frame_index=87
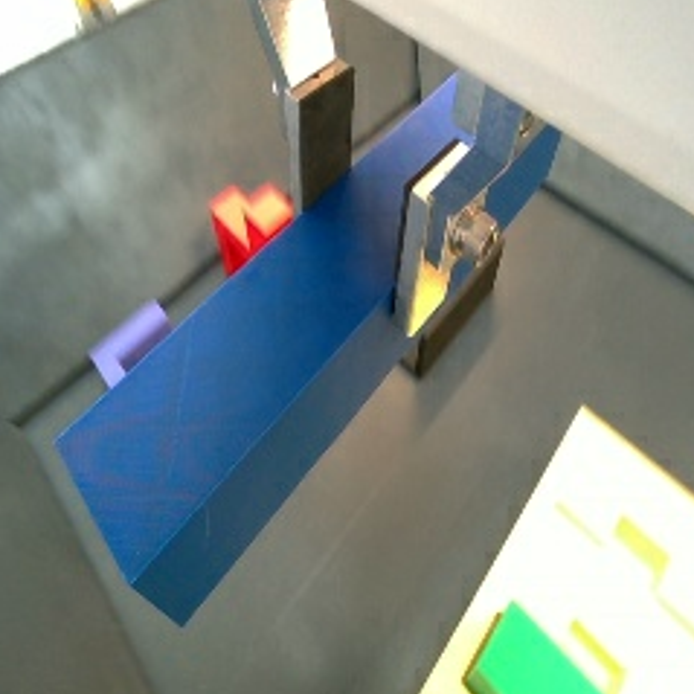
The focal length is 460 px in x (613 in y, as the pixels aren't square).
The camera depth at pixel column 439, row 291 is 5.8 inches.
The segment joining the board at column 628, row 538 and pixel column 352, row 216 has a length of 10.0 inches.
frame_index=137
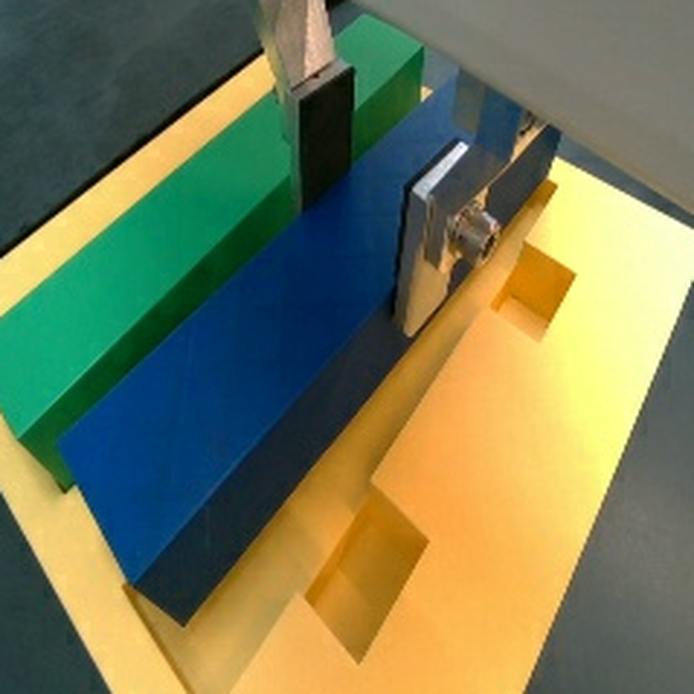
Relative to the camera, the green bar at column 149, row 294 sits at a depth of 5.7 inches.
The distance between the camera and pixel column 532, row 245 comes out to 7.4 inches.
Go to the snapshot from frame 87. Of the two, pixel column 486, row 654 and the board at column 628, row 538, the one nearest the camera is pixel column 486, row 654.
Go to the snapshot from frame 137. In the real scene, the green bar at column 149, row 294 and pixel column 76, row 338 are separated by 0.9 inches, point to point.
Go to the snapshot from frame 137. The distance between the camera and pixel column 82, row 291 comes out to 5.8 inches.
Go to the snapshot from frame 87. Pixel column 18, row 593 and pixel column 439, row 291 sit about 12.3 inches from each other.
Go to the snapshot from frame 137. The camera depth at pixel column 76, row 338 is 5.5 inches.
